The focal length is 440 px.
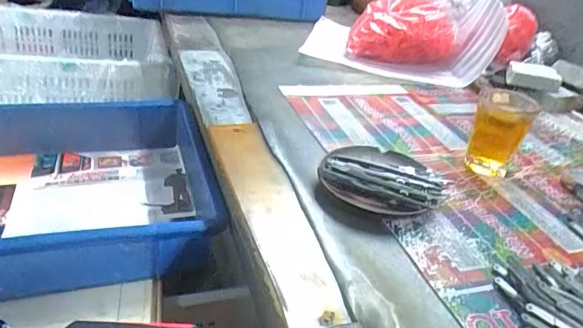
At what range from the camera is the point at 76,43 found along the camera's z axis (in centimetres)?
112.7

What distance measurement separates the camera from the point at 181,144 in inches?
24.02

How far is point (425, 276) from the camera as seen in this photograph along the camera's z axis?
1.109 feet

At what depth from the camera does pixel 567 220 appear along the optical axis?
16.57 inches

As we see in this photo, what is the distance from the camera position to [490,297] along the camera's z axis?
325 mm

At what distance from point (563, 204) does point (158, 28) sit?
903mm

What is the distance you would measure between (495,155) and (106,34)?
39.56 inches

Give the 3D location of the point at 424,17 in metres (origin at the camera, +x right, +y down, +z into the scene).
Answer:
(0.213, -0.234, 0.705)

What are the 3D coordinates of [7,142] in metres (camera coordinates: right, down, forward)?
(-0.371, -0.028, 0.580)

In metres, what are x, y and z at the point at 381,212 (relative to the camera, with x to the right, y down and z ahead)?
(0.079, 0.042, 0.386)

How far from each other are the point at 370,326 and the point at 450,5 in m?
0.626

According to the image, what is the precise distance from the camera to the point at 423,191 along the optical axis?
397mm

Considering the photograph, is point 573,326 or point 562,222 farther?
point 562,222

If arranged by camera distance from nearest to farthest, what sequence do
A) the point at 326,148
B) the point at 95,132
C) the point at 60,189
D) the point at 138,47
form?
1. the point at 326,148
2. the point at 60,189
3. the point at 95,132
4. the point at 138,47

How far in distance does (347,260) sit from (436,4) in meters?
0.564

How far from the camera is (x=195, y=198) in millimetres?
551

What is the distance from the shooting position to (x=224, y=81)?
61.2 centimetres

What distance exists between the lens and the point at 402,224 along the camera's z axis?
15.07 inches

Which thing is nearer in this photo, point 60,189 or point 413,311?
point 413,311

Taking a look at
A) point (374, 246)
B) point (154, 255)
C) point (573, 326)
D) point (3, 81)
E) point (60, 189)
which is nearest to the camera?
point (573, 326)

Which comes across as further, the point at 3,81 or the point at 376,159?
the point at 3,81

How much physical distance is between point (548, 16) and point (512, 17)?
0.114 m

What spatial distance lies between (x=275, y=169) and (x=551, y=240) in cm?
25.9
